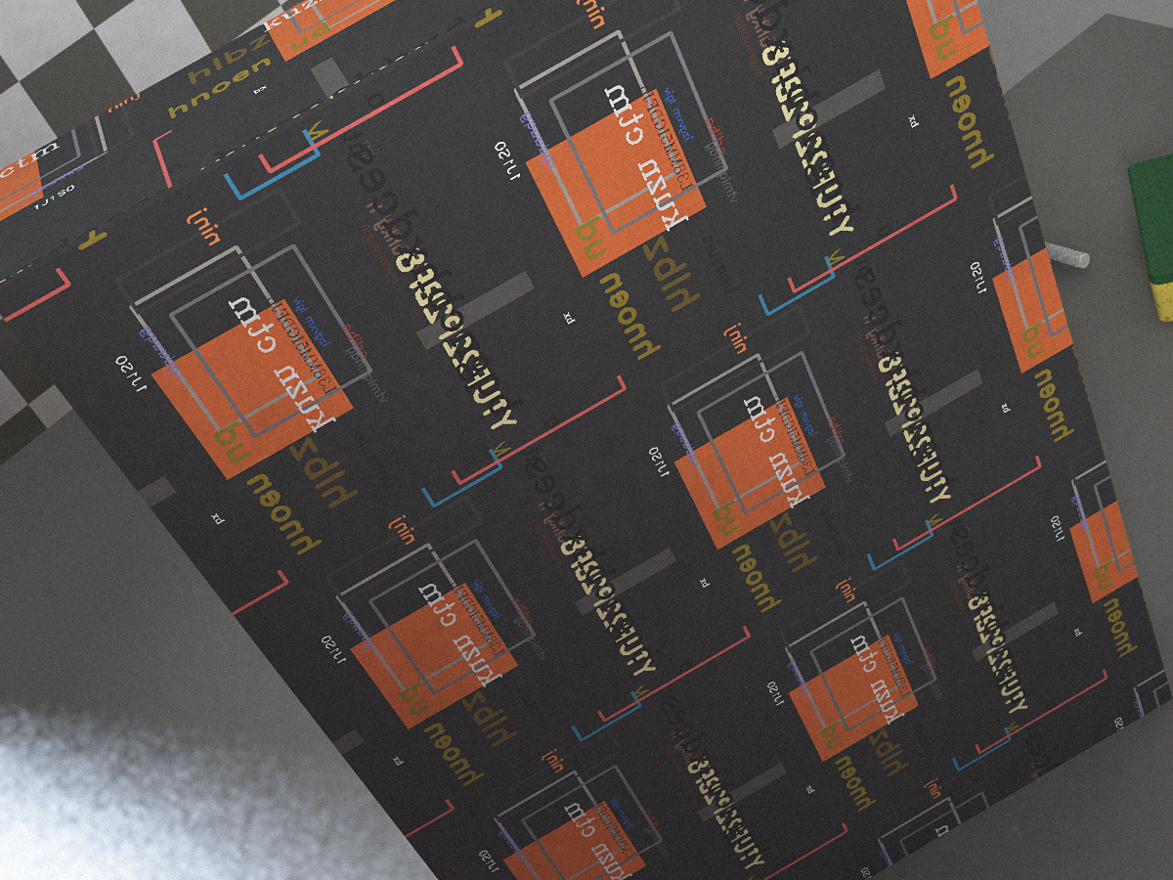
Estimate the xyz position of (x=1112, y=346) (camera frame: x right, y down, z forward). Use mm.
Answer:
(187, -33, 604)

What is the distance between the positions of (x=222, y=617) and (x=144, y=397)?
1.241 feet

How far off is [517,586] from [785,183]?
0.109 m

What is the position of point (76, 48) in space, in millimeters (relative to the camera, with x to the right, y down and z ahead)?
(-260, -200, 867)

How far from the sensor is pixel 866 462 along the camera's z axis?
0.403 metres

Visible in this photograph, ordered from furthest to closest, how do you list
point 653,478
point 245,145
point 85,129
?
1. point 653,478
2. point 85,129
3. point 245,145

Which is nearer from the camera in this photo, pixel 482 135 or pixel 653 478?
pixel 482 135

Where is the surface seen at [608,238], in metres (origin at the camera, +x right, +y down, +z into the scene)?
(0.005, -0.041, 0.349)

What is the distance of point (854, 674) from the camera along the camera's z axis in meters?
0.438

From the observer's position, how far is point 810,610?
421mm

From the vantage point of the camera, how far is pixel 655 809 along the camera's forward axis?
439 mm

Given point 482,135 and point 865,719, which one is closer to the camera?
point 482,135

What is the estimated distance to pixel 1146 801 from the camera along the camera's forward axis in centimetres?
46.7

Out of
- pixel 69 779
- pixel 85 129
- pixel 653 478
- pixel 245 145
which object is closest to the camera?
pixel 245 145

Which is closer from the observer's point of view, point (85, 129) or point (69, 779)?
point (85, 129)

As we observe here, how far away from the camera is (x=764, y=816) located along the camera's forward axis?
1.491ft

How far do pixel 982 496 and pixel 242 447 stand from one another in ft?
0.606

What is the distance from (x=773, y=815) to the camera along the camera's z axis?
0.455 metres

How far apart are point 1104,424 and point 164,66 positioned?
547mm

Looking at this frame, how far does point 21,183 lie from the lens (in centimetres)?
34.4

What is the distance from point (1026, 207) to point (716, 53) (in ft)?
0.292

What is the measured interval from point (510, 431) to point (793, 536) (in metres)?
0.082

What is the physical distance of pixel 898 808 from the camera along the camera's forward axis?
18.54 inches
